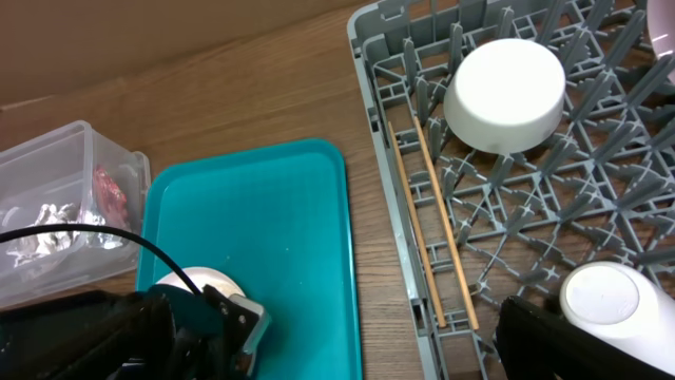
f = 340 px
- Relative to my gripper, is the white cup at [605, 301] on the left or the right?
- Hmm, right.
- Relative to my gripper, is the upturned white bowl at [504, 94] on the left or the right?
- Hmm, right.
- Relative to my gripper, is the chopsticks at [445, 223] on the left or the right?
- Hmm, right.
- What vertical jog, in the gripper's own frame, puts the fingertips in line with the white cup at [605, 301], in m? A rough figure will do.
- The gripper should go 0.10 meters down.
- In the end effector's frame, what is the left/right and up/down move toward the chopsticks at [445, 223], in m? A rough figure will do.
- It's 0.12 meters right and 0.11 meters down.
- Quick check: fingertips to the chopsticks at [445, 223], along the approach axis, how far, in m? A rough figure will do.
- I'd say 0.25 meters.
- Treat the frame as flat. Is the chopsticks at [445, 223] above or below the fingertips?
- The chopsticks at [445, 223] appears above the fingertips in the frame.
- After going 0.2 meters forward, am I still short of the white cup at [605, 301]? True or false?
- False.
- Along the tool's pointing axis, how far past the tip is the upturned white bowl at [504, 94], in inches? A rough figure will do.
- About 10 inches along the axis.
